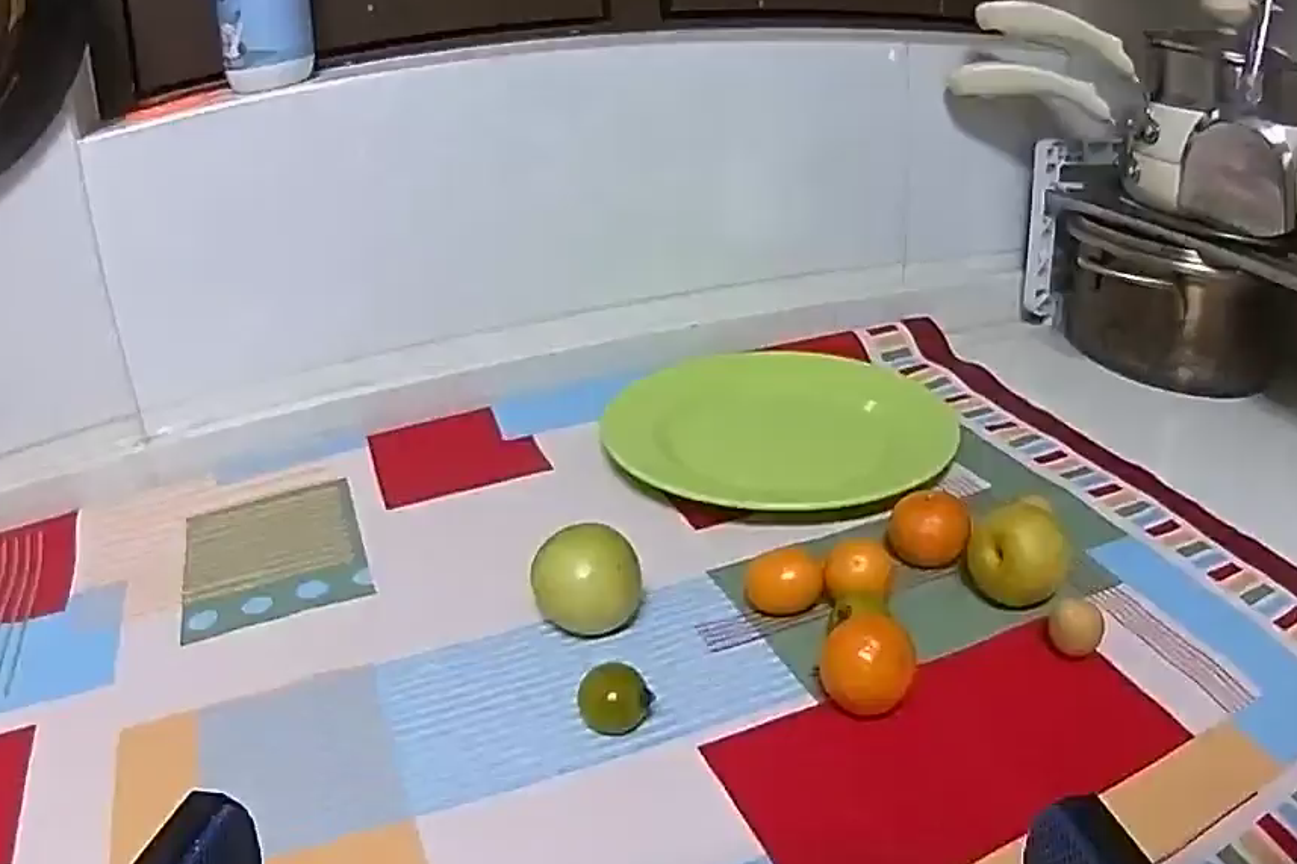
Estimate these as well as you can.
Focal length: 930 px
Input: If you cropped inward from the right edge of this photo, which would be cut off first, the orange at pixel <866, 658> or the small yellow fruit at pixel <1076, 625>?
Output: The small yellow fruit
Input: To bring the orange at pixel <866, 658> horizontally closer to the larger green fruit at pixel <589, 583>, is moving it leftward in the image the wrong way?
Output: No
Input: To stack the larger green fruit at pixel <589, 583> on top of the small yellow fruit at pixel <1076, 625>, which way across the picture must the larger green fruit at pixel <589, 583> be moved, left or right?
Output: Right
